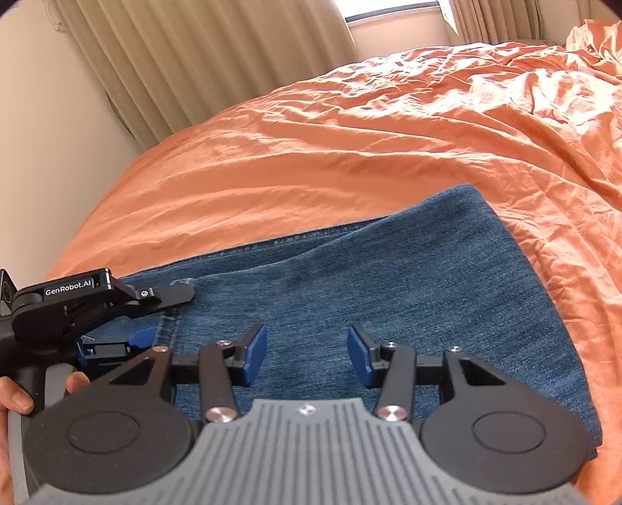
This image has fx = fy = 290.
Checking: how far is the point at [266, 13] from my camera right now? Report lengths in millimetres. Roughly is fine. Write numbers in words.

one thousand forty-three millimetres

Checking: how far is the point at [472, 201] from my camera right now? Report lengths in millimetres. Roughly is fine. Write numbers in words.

two hundred one millimetres

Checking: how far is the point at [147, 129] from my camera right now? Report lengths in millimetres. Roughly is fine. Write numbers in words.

one thousand five hundred nineteen millimetres

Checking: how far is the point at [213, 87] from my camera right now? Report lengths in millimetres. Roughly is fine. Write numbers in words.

one thousand three hundred forty-eight millimetres

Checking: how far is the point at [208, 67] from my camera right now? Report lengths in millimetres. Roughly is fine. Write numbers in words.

one thousand two hundred fifty-eight millimetres

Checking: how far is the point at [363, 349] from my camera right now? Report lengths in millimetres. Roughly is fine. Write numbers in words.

one hundred one millimetres

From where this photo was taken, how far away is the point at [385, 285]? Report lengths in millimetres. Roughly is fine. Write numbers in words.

one hundred ninety-seven millimetres

